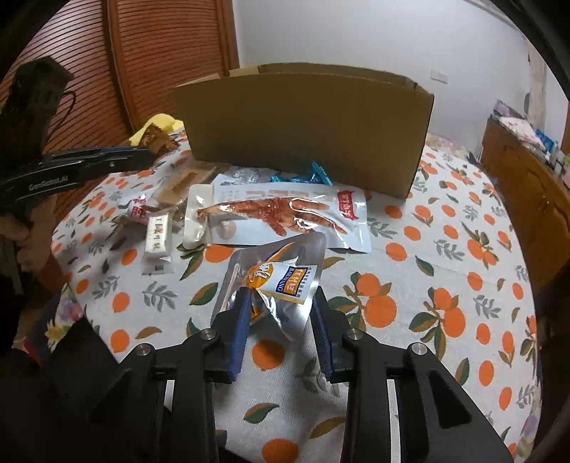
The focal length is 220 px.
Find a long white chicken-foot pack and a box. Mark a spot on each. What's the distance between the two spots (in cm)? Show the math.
Long white chicken-foot pack: pixel (258, 213), depth ≈ 18.8 cm
Box: pixel (280, 116), depth ≈ 20.6 cm
Difference in the image plane ≈ 10.7 cm
Depth difference = 20.6 − 18.8 = 1.8 cm
Total distance = √(difference in the image plane² + depth difference²) = √(10.7² + 1.8²) = 10.9 cm
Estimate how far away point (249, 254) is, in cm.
14.7
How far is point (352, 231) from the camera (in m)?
0.179
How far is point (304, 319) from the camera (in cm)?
10.2
